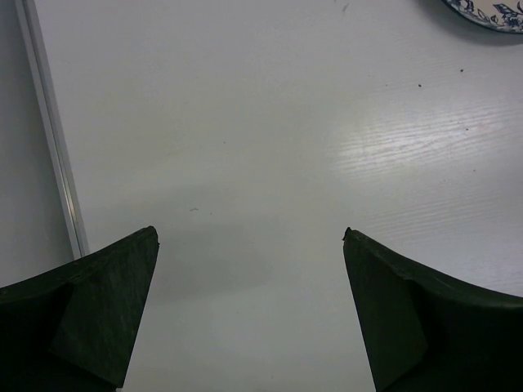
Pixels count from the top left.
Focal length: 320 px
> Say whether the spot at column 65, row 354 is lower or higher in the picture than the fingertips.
lower
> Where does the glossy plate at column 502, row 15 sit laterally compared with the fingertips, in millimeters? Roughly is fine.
251 right
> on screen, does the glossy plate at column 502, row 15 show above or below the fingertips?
above
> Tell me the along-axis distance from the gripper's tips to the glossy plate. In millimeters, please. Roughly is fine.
266
